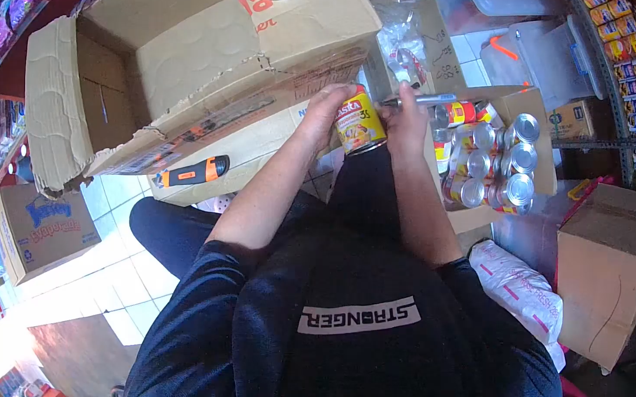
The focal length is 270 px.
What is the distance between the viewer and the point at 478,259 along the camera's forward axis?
0.836 meters

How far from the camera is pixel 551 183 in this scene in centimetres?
51.7

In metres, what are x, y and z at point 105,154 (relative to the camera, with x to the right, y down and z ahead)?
(-0.278, -0.051, 0.261)

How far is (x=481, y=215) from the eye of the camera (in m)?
0.868

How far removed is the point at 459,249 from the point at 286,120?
370 millimetres

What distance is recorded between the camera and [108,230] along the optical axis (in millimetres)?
851

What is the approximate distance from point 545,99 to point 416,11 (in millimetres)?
569

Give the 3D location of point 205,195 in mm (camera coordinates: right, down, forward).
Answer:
(-230, -4, 513)

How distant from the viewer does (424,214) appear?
0.365 metres

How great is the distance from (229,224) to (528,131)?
25.50 inches

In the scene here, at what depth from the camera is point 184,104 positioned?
25.3cm

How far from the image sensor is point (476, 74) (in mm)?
847

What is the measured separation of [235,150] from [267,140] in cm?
6.3

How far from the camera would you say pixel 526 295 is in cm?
57.1

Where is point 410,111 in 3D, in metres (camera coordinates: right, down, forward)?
(0.136, -0.126, 0.357)

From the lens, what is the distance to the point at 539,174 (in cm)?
55.9
